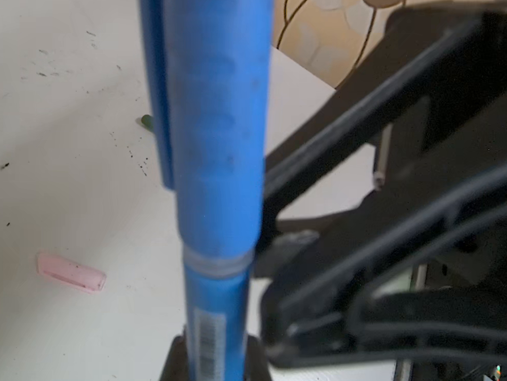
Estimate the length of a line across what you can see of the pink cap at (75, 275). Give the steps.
True span ≈ 6.1 cm
Edge pixels: (36, 261), (103, 285)
Span in the image = sqrt((103 - 36)^2 + (285 - 261)^2) = 71 px
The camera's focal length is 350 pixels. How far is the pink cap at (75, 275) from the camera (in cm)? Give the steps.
Distance from the camera = focal length * true span / span in the image = 350 * 6.1 / 71 = 30.1 cm
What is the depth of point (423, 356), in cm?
6.9
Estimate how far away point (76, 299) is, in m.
0.290
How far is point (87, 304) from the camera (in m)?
0.291
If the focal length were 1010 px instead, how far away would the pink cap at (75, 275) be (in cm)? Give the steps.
Distance from the camera = focal length * true span / span in the image = 1010 * 6.1 / 71 = 86.8 cm
